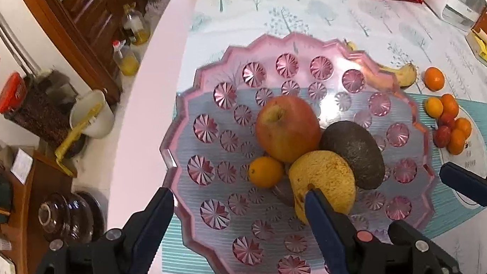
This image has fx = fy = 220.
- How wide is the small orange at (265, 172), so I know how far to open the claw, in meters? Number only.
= 0.033
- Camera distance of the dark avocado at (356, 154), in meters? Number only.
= 0.182
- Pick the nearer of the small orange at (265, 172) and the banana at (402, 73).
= small orange
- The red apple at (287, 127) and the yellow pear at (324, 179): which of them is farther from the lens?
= red apple
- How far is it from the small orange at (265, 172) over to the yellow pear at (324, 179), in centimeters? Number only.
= 6.2
